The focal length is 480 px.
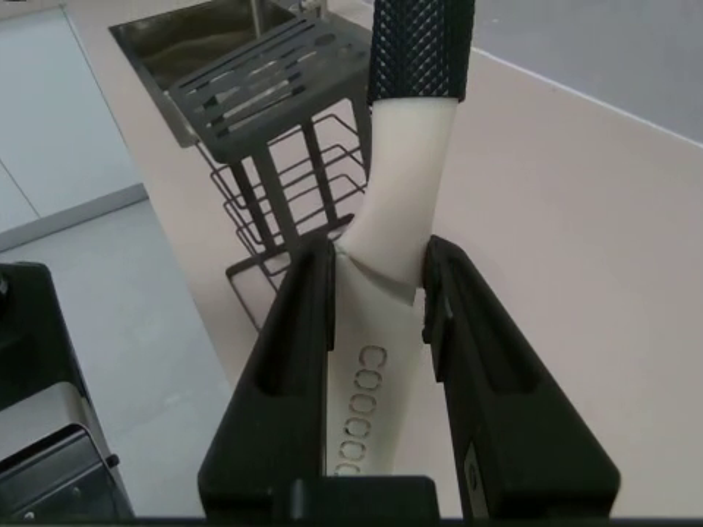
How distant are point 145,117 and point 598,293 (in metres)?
0.601

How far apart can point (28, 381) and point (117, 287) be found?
112.3 cm

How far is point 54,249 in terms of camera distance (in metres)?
1.617

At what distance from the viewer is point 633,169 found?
445 mm

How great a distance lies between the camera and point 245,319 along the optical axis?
397 millimetres

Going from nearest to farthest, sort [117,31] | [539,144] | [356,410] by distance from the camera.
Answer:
[356,410] < [539,144] < [117,31]

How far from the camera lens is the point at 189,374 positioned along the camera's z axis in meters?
1.205

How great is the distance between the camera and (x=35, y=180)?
4.814ft

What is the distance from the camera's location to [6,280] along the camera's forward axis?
49.0 centimetres

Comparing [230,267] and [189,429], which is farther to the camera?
[189,429]

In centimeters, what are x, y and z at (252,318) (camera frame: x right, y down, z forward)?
(-8.3, 4.6, 39.7)

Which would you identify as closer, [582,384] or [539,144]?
[582,384]

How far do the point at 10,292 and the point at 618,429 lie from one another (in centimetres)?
55.7

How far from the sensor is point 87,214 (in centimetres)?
160.6

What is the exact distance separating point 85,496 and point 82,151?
54.78 inches

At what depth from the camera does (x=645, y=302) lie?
0.353 metres

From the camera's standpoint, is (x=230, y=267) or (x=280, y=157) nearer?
(x=230, y=267)

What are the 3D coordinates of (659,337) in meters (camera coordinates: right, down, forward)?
(0.215, 0.052, 0.334)

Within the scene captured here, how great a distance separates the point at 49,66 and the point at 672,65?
57.05 inches

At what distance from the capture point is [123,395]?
1.192m

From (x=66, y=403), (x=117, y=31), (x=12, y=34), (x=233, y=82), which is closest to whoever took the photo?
(x=233, y=82)

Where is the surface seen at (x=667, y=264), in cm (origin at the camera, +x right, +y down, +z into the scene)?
(24.4, 0.1, 37.2)

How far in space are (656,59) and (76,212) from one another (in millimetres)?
1639
